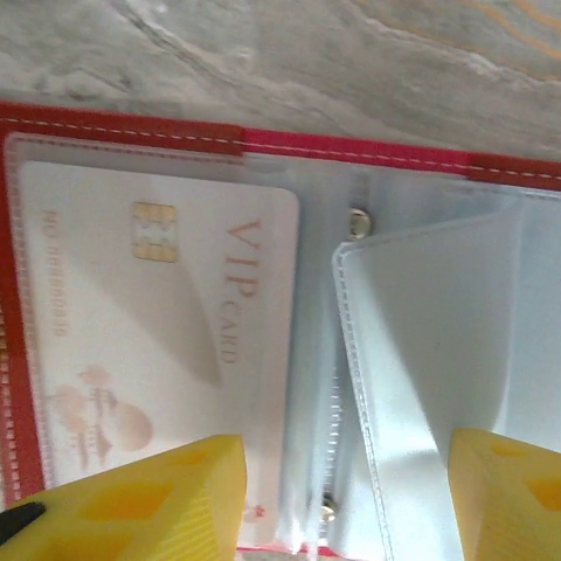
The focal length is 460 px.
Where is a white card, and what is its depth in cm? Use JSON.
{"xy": [158, 277], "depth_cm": 9.6}
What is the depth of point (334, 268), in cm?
8.9
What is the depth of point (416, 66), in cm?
8.3
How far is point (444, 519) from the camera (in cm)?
10.0
